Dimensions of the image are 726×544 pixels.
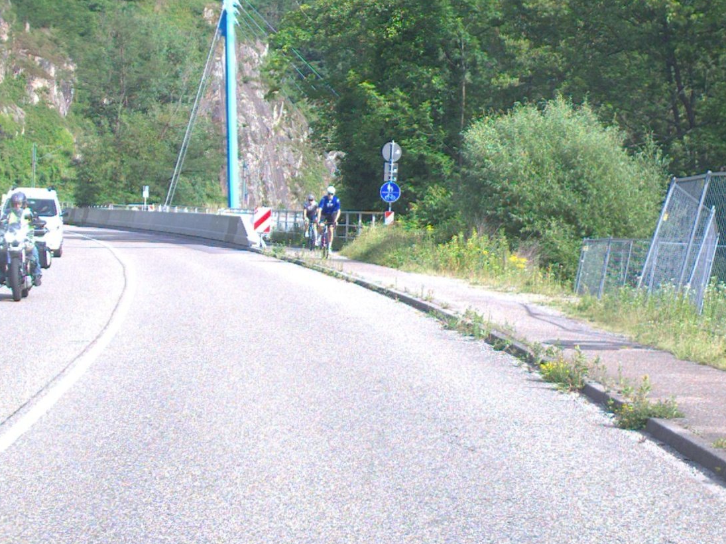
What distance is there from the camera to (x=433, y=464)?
1340cm

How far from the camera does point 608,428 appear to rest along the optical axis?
1558 centimetres

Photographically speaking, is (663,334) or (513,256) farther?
(513,256)

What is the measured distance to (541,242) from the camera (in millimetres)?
50663

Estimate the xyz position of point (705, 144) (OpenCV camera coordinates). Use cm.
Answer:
(940, -349, 6251)

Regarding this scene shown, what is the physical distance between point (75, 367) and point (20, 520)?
9776 mm

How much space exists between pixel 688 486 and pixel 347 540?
2.88 metres

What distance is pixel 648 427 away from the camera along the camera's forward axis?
15415mm

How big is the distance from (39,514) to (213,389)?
24.5ft

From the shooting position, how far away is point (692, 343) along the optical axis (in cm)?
2254

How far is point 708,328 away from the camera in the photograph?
84.6 feet

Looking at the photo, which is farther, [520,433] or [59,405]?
[59,405]

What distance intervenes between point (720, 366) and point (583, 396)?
264cm

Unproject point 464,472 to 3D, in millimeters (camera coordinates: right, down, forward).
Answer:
(579, 1137, 12976)

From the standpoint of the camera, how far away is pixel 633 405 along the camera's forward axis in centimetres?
1682

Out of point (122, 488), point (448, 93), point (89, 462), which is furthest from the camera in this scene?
point (448, 93)

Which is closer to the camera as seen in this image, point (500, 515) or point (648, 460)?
point (500, 515)

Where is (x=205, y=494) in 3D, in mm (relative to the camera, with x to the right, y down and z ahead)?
(-830, 1162, 11939)

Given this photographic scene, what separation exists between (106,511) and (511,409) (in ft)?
20.7

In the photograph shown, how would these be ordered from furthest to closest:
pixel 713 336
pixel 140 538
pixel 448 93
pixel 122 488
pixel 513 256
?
pixel 448 93
pixel 513 256
pixel 713 336
pixel 122 488
pixel 140 538

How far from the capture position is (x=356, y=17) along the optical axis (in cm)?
7601

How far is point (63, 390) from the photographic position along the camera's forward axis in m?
18.2

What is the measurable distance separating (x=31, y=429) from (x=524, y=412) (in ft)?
12.4
